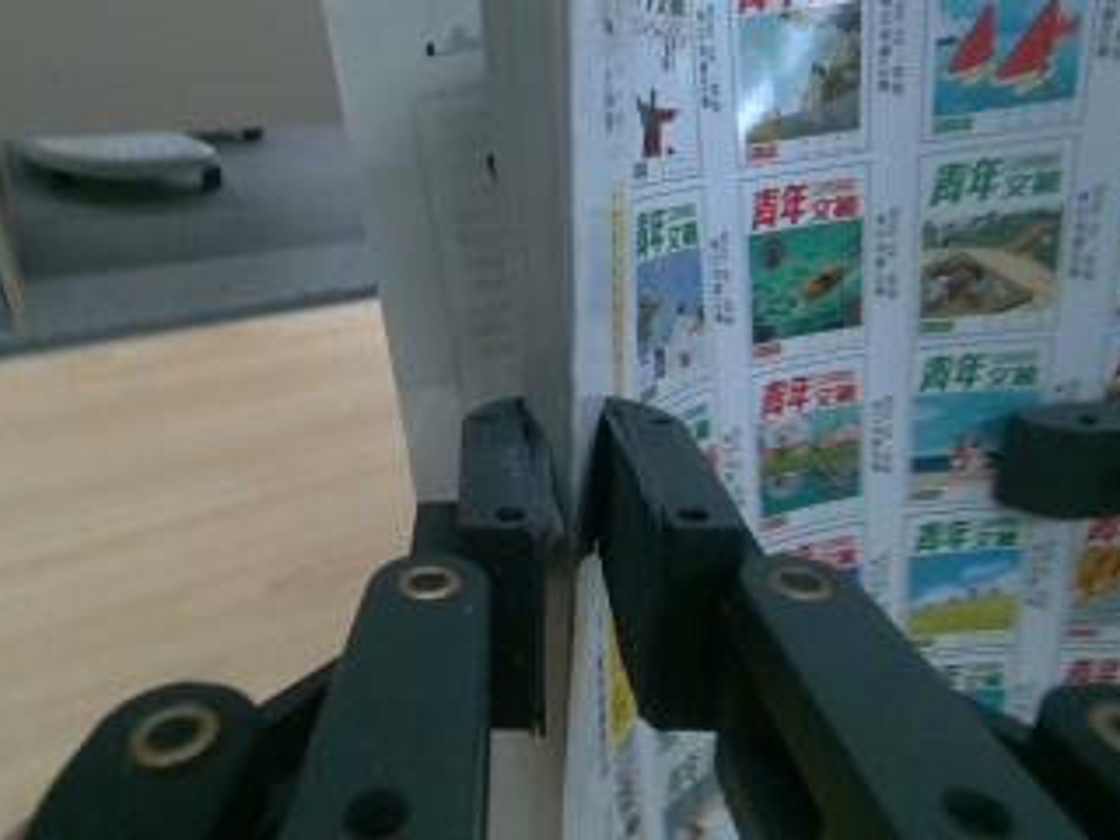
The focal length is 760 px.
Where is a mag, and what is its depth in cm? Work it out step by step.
Pixel: (995, 190)
Endpoints: (994, 152), (994, 330)
Apparent size = 330 − 152 = 178 px
Real size ≈ 3.3 cm
Depth = focal length × real size / apparent size = 760 × 3.3 / 178 = 14.1 cm
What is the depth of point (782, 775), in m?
0.063
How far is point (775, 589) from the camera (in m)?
0.067
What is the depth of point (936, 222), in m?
0.132
